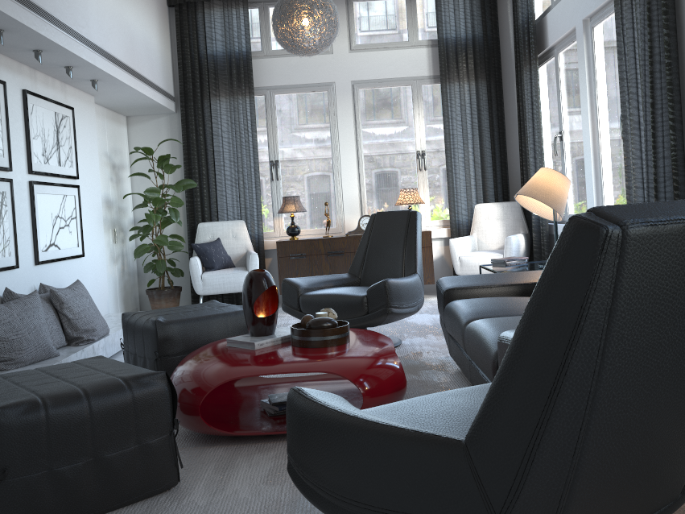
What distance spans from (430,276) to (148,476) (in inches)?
175

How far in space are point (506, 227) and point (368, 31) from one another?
230 cm

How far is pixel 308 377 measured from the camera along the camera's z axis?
3499 millimetres

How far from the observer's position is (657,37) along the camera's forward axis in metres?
3.67

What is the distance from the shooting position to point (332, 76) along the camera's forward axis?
6.80 meters

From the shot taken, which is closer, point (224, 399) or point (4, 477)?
point (4, 477)

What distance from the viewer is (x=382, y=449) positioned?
1.35 metres

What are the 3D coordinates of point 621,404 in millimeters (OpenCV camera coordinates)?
(452, 237, 1162)

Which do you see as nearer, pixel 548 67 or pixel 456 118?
pixel 548 67

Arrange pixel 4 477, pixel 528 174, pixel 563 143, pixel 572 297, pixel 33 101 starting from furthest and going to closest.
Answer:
1. pixel 528 174
2. pixel 563 143
3. pixel 33 101
4. pixel 4 477
5. pixel 572 297

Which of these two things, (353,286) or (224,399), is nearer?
(224,399)

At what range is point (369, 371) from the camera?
266 centimetres

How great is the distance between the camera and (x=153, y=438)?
2229 millimetres

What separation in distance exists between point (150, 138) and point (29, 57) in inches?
102

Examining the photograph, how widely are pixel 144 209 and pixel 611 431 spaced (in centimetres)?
622

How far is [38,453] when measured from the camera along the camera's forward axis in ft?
6.61

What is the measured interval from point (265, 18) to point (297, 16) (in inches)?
72.9

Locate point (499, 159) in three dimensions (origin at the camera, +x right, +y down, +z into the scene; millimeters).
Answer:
(1502, -936, 6764)

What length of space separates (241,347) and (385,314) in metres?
1.18

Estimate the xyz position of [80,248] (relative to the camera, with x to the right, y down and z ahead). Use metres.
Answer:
(-1.89, -0.06, 5.17)

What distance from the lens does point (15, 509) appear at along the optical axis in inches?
78.1

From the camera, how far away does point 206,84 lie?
21.9 feet

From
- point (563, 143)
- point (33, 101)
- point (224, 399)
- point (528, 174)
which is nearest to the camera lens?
point (224, 399)
